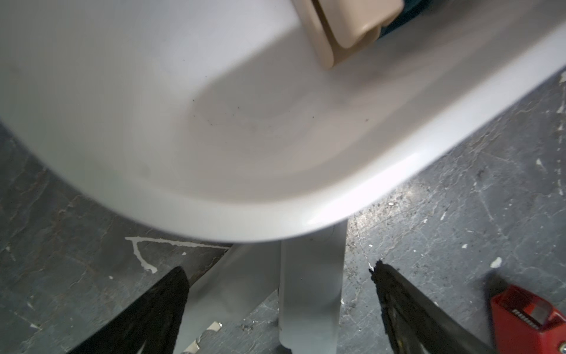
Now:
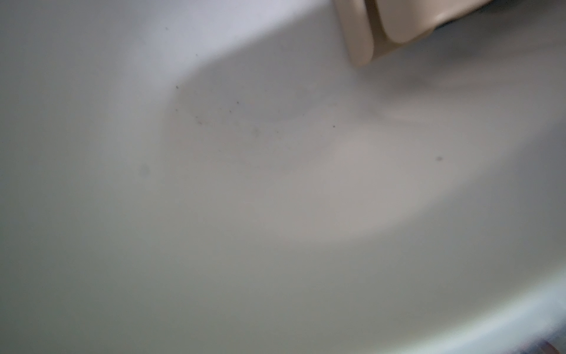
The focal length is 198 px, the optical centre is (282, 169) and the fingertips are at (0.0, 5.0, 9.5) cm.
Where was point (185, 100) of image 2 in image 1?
[200, 109]
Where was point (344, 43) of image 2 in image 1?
[316, 55]
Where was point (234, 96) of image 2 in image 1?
[236, 103]
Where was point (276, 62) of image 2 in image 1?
[266, 75]
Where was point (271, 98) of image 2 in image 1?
[265, 102]
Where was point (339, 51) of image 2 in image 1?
[313, 61]
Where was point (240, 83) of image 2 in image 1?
[241, 94]
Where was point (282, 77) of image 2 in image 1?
[271, 85]
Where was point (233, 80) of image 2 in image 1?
[235, 93]
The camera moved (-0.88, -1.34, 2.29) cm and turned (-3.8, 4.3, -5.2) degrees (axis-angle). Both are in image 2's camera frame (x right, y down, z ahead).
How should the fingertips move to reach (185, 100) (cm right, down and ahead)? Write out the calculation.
Match in image 1: (200, 109)
Lens distortion: small, but non-square pixels can throw off triangulation
Depth by eye ~ 7.6 cm
Right of the camera = (x - centre x) * depth / focal length = (185 - 282) * 7.6 / 198 = -3.7 cm
Down from the camera = (y - centre y) * depth / focal length = (100 - 169) * 7.6 / 198 = -2.6 cm
From the fingertips = (right, down, depth) - fingertips = (-3.7, -2.6, 7.6) - (0.0, 5.0, 9.5) = (-3.7, -7.6, -1.9) cm
Between the fingers? no
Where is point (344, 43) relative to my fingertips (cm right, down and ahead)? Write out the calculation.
Match in image 1: (316, 55)
Lens distortion: small
Without the rotation = (316, 55) rotated by (3.8, -4.3, 5.2) degrees = (313, 41)
Disparity in x = 313 - 344 = -31 px
Pixels from centre = 313 - 282 = 31 px
Depth = (focal length * move right - pixels from centre * move ahead) / disparity = (198 * (-0.88) - 31 * 2.29) / (-31) = (-174.24 - 70.99) / (-31) = -245.23 / (-31) = 7.9 cm
Right of the camera ~ 2.5 cm
Down from the camera ~ -4.7 cm
From the fingertips = (right, down, depth) - fingertips = (2.5, -4.7, 7.9) - (0.0, 5.0, 9.5) = (2.5, -9.7, -1.6) cm
Between the fingers? no
